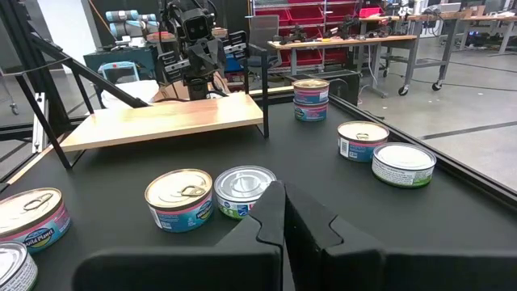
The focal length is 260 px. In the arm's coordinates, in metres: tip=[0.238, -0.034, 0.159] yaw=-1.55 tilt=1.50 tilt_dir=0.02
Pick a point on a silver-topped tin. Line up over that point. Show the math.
Silver-topped tin: at (244, 186)
Spot straight below the gripper: below the picture
Gap right in the picture ≈ -0.043 m
Gap up in the picture ≈ 0.204 m
Picture right, in the arm's axes = (cos(yaw), sin(yaw)) = (cos(-1.55), sin(-1.55)) = (0.021, -1.000)
Picture up, in the arm's axes = (-sin(yaw), cos(yaw)) = (1.000, 0.021)
Move = gap right · picture right + gap up · picture up = -0.043 · (0.021, -1.000) + 0.204 · (1.000, 0.021) = (0.203, 0.047) m
New position = tip + move = (0.238, -0.034) + (0.203, 0.047) = (0.441, 0.013) m
Length of the move = √(0.203² + 0.047²) = 0.208 m
Lined up before the move (within 0.02 m)? 0.208 ≥ 0.02, so no
